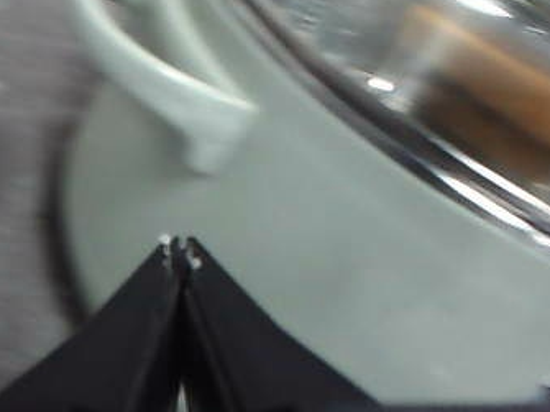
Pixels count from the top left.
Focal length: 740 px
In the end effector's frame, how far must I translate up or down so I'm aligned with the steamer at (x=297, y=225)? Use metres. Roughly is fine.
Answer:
down by 0.02
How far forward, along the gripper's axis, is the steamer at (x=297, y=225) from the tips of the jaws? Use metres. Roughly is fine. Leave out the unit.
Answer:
0.05
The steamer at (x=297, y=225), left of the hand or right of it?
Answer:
right
